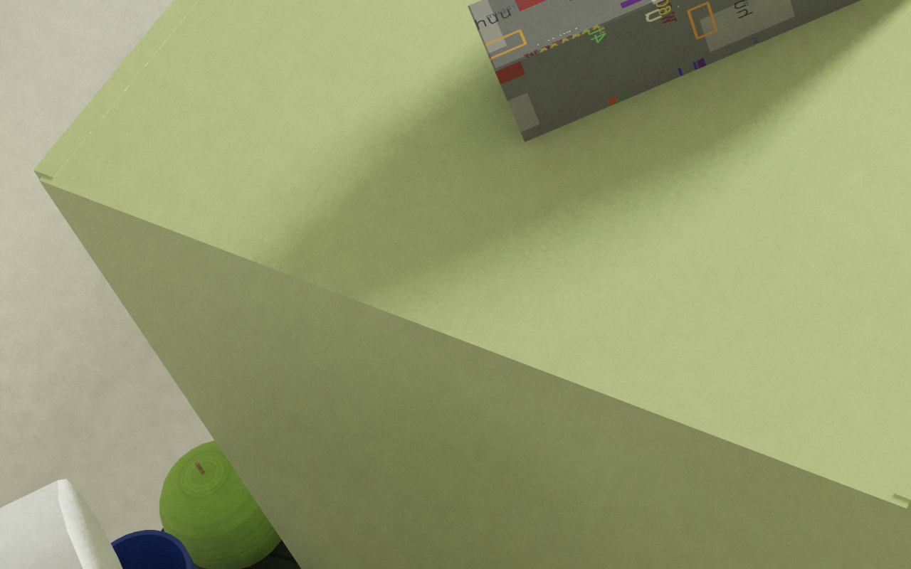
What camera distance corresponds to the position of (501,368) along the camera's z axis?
937 millimetres

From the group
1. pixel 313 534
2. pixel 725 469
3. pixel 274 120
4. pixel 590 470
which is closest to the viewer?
pixel 725 469

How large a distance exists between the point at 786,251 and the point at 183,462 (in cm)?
59.2

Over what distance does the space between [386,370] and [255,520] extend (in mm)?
411

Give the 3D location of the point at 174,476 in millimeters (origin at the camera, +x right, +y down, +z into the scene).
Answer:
(-167, 114, 1414)

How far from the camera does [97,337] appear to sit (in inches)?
112.72

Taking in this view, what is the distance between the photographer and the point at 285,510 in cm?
125.2

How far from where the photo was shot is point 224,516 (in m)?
1.392

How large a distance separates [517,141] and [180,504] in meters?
0.487

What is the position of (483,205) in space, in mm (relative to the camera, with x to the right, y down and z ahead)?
(12, -33, 977)

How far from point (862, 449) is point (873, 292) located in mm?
70

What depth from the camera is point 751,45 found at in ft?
3.229

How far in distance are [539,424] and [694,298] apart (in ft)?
0.294

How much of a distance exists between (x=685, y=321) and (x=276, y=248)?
0.187 m

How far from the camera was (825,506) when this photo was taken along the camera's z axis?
0.868 meters

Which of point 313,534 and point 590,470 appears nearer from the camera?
point 590,470

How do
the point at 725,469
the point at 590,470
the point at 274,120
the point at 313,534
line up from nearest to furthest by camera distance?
the point at 725,469, the point at 590,470, the point at 274,120, the point at 313,534

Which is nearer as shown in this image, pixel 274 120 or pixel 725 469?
pixel 725 469

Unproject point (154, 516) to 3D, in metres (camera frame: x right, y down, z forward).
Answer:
(-0.338, 0.261, 2.671)

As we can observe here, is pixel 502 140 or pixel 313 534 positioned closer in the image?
pixel 502 140

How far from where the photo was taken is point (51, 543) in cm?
95.5

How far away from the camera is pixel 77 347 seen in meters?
2.863

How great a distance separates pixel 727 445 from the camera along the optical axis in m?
0.875
